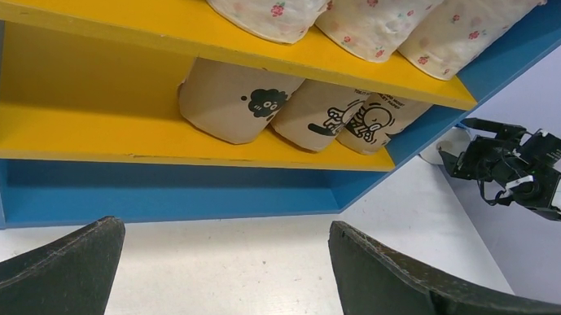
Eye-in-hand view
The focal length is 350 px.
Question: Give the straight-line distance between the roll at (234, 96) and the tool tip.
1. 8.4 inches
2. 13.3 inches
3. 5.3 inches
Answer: 1

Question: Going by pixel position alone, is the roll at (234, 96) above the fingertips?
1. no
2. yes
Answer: 2

